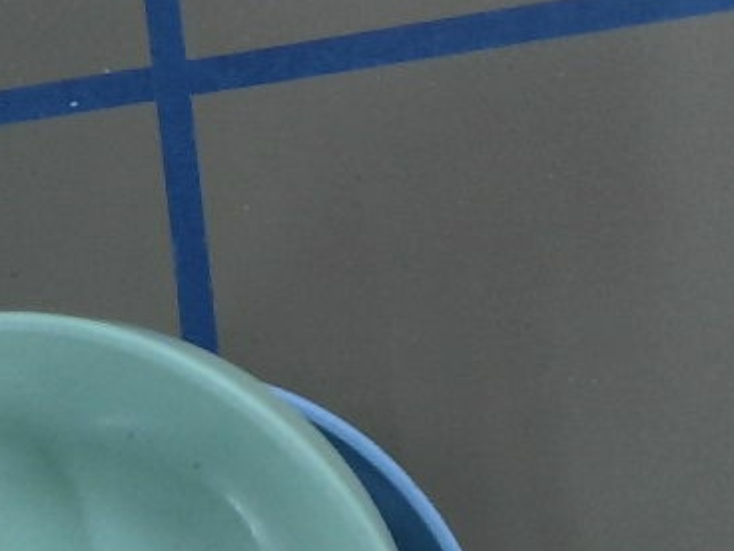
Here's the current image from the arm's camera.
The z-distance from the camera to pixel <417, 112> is 24.3 cm.
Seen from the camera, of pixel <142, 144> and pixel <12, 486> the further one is pixel <142, 144>.
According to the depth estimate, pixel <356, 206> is 24.5 cm from the camera.
